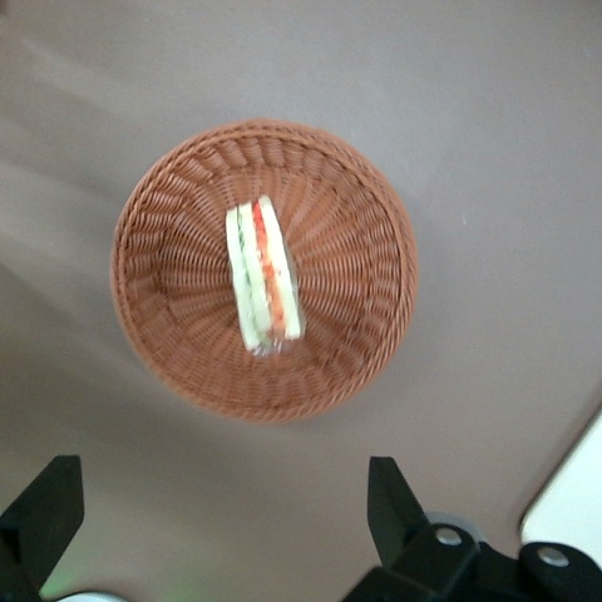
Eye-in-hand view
**Should the TCP slide left or right to align with the sandwich located at (265, 275)? Use a full sentence.**
With respect to the fingers, the sandwich located at (265, 275) is located on the right.

**Tell me the along-axis distance from the gripper's tips to the sandwich located at (265, 275). Answer in centimeters. Use a full sentence.**
The along-axis distance from the fingertips to the sandwich located at (265, 275) works out to 27.4 centimetres.

**Along the hand's up/down axis, how far is the sandwich located at (265, 275) from the gripper's pointing line in centimeters? Use a full sentence.**
In the wrist view, the vertical jog that puts the tool tip in line with the sandwich located at (265, 275) is 3.6 centimetres up.

